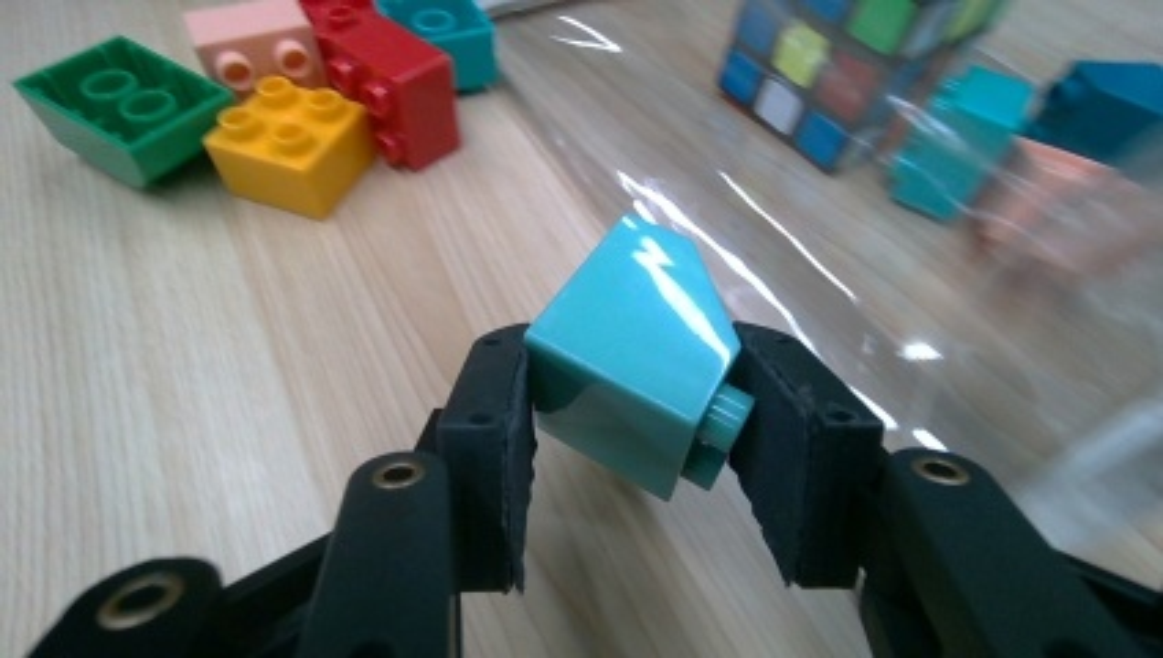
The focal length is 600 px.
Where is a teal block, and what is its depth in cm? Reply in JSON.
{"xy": [637, 363], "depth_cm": 7.7}
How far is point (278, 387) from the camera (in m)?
0.138
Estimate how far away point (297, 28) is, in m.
0.170
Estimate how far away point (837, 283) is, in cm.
16.7
